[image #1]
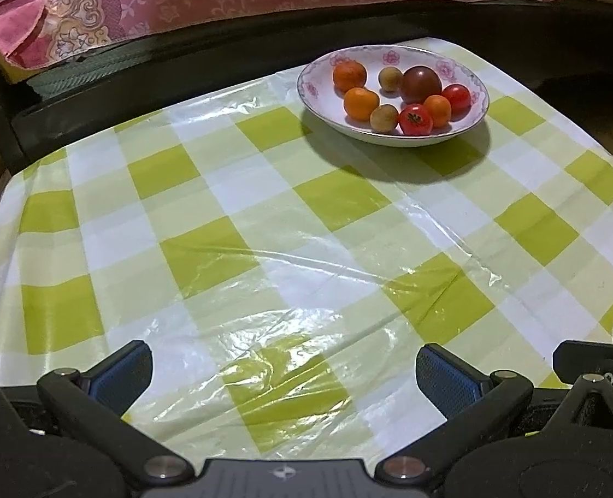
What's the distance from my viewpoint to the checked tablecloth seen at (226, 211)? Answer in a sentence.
The distance from the camera to the checked tablecloth seen at (226, 211) comes out to 0.303 m.

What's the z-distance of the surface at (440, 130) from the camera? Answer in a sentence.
From the viewpoint of this photo, the surface at (440, 130) is 0.342 m away.

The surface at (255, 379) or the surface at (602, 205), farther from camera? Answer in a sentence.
Of the pair the surface at (255, 379) and the surface at (602, 205), the one farther out is the surface at (602, 205).

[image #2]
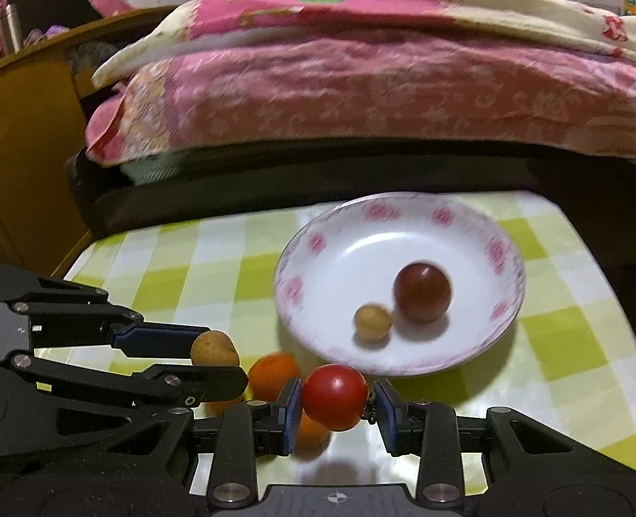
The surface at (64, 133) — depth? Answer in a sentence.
The surface at (64, 133) is at a depth of 0.687 m.

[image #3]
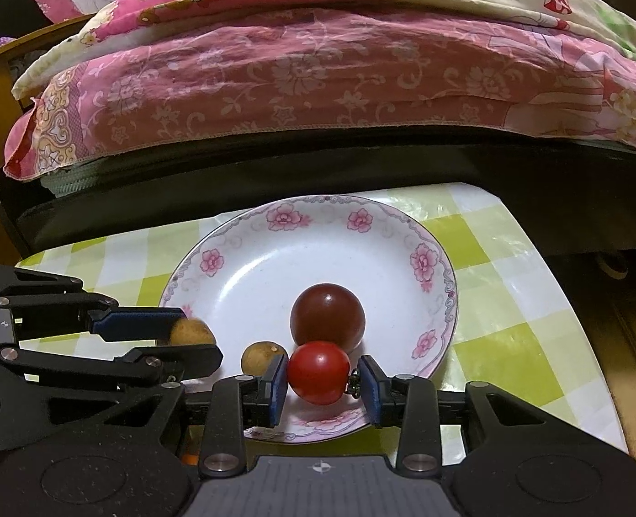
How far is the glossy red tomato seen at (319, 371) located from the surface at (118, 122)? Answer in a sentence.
The segment joining the glossy red tomato seen at (319, 371) and the surface at (118, 122) has a length of 0.294 m.

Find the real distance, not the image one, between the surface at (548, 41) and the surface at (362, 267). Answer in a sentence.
From the surface at (548, 41) to the surface at (362, 267) it is 0.293 m.

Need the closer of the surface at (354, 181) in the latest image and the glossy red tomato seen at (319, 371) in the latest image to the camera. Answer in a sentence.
Checking the surface at (354, 181) in the latest image against the glossy red tomato seen at (319, 371) in the latest image, the one with less depth is the glossy red tomato seen at (319, 371) in the latest image.

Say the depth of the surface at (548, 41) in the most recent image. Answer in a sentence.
From where the picture was taken, the surface at (548, 41) in the most recent image is about 0.221 m away.

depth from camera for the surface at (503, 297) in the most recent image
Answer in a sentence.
In camera coordinates, the surface at (503, 297) in the most recent image has a depth of 0.204 m.

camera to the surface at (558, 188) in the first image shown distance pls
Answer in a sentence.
From where the picture was taken, the surface at (558, 188) in the first image shown is about 0.300 m away.

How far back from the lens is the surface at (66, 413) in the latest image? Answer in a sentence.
The image puts the surface at (66, 413) in the latest image at a depth of 0.077 m.

